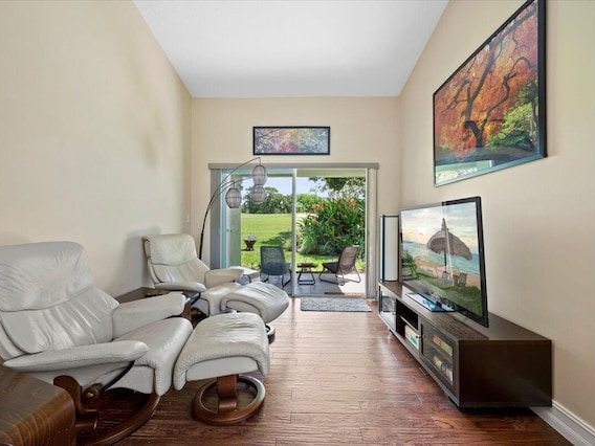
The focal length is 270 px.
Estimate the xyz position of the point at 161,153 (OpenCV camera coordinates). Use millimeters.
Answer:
(-1554, -799, 3120)

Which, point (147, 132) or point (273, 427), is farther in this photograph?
point (147, 132)

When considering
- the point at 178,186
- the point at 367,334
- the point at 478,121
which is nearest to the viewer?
the point at 478,121

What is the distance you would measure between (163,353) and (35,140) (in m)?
1.40

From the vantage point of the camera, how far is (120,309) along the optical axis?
1.77m

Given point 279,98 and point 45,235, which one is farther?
point 279,98

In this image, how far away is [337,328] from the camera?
2.87 m

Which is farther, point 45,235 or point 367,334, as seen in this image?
point 367,334

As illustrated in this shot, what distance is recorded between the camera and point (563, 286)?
143cm

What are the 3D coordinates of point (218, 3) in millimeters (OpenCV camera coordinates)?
(-710, -1975, 2448)

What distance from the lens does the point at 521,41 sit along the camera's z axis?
166 cm

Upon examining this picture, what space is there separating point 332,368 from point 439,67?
3.00 m

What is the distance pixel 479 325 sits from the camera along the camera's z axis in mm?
1737

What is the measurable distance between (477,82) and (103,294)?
3.08m

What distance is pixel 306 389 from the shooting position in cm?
180

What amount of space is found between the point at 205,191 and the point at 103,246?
2.04 metres

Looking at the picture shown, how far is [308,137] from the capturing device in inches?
158

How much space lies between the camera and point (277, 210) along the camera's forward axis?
411cm

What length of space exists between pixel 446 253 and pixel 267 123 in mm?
3085

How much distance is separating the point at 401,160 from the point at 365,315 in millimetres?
2240

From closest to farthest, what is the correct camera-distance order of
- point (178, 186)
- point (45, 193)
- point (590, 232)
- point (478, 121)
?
point (590, 232) < point (45, 193) < point (478, 121) < point (178, 186)

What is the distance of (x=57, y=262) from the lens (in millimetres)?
1468

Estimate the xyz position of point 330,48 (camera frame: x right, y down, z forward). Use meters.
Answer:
(0.37, -1.94, 3.02)
